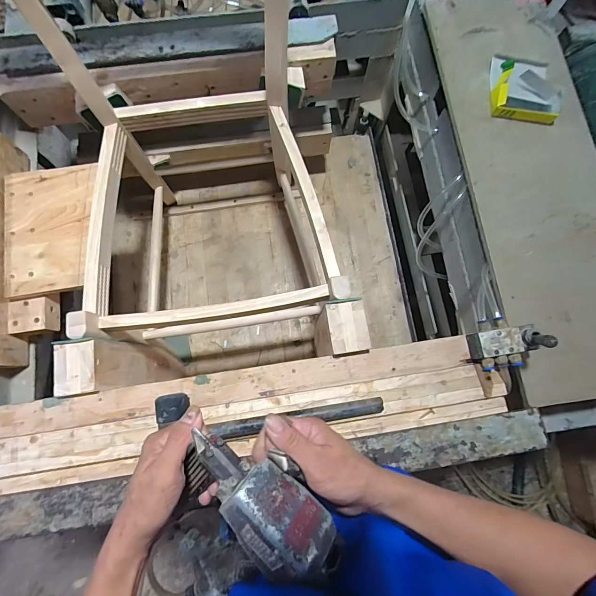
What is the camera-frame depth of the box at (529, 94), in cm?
67.4
